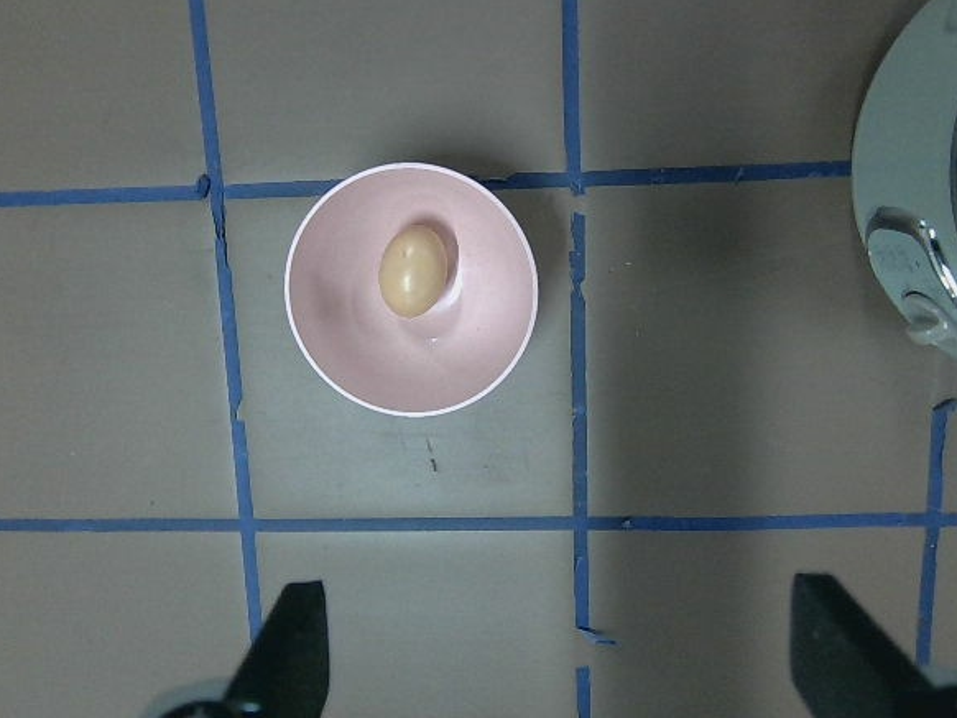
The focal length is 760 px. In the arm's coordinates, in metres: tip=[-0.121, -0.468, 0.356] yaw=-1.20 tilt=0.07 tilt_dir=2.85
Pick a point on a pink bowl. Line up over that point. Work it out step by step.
Pink bowl: at (421, 365)
Where the gripper would land: (535, 326)
Offset right in the picture ≈ -0.076 m
Offset up in the picture ≈ -0.023 m
Picture right, in the arm's axes = (cos(yaw), sin(yaw)) = (cos(-1.20), sin(-1.20)) = (0.362, -0.932)
Picture up, in the arm's axes = (-sin(yaw), cos(yaw)) = (0.932, 0.362)
Move = offset right × picture right + offset up × picture up = -0.076 × (0.362, -0.932) + (-0.023) × (0.932, 0.362) = (-0.049, 0.063) m
Goal = tip + move = (-0.121, -0.468) + (-0.049, 0.063) = (-0.170, -0.405) m
Length of the move = √((-0.049)² + 0.063²) = 0.080 m
Lined up before the move (within 0.02 m)? 0.080 ≥ 0.02, so no
